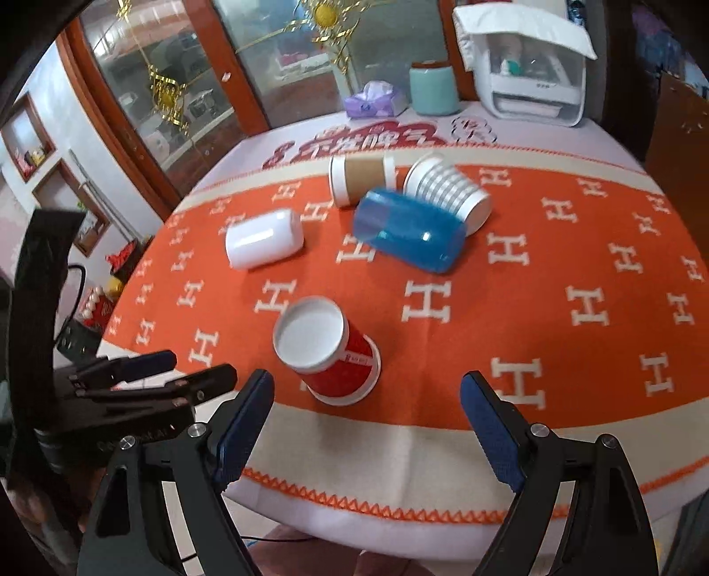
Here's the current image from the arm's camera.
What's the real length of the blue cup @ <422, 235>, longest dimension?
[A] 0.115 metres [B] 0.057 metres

[A] 0.115 metres

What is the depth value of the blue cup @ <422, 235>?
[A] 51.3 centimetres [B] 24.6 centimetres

[B] 24.6 centimetres

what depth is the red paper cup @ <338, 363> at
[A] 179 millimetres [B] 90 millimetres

[A] 179 millimetres

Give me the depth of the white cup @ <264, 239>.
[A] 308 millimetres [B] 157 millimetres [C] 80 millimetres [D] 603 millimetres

[A] 308 millimetres

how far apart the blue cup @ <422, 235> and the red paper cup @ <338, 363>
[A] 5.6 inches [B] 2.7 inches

[A] 5.6 inches

